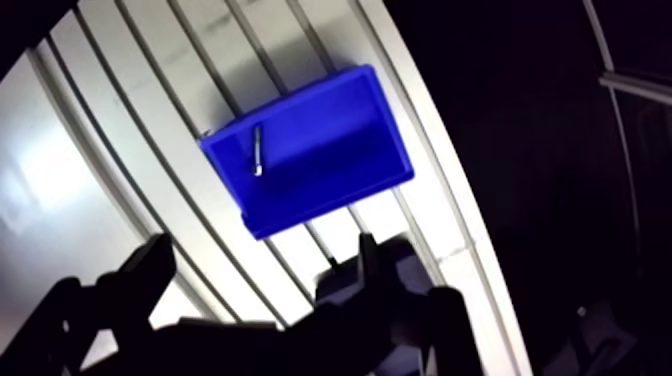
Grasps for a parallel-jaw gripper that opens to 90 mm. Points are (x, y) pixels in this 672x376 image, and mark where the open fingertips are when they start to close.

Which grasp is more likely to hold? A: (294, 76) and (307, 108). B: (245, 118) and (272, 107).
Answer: A

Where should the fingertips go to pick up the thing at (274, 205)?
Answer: [[309, 168], [343, 216]]

